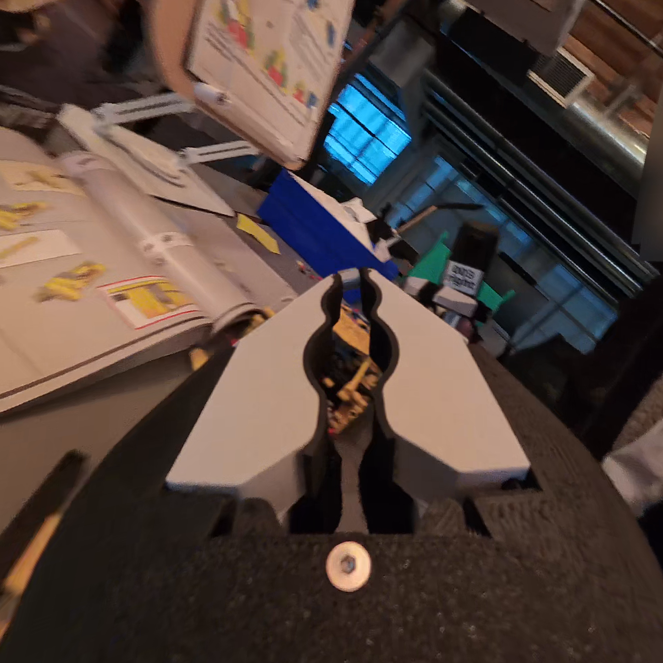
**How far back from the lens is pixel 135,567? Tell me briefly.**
Along the camera's viewing axis, pixel 135,567 is 2.3 inches out.

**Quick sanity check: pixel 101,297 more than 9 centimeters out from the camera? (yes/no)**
Yes

